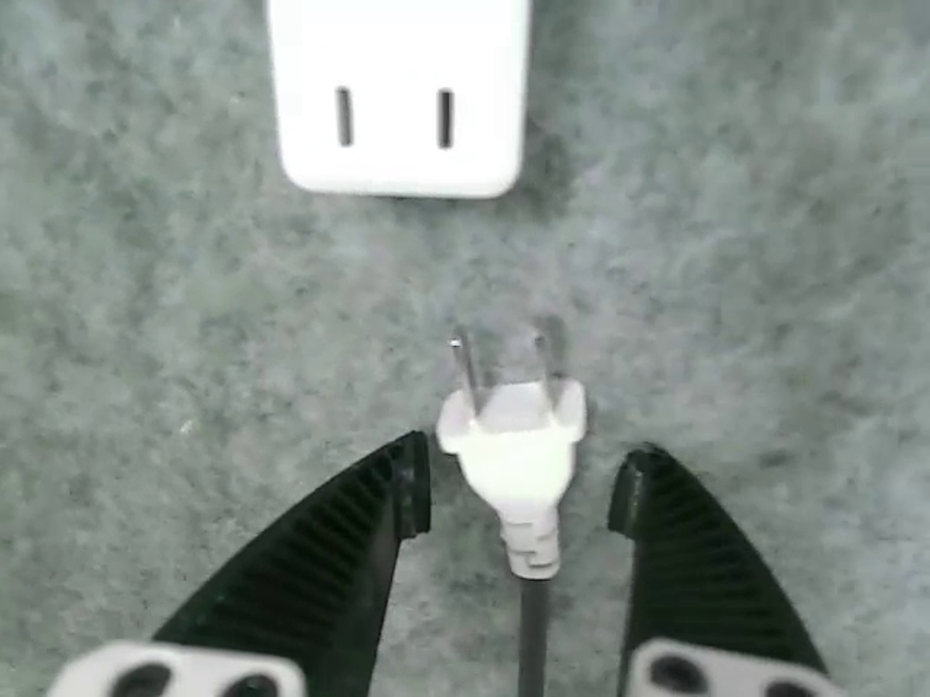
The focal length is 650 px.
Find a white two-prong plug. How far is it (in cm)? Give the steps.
Pixel: (512, 434)
Edge pixels: (439, 440), (574, 463)
Span in the image = sqrt((574 - 439)**2 + (463 - 440)**2) = 137 px
Real span ~ 2.3 cm
Distance = focal length * real span / span in the image = 650 * 2.3 / 137 = 10.9 cm
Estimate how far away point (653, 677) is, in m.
0.073
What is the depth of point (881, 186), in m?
0.091
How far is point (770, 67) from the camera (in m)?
0.086
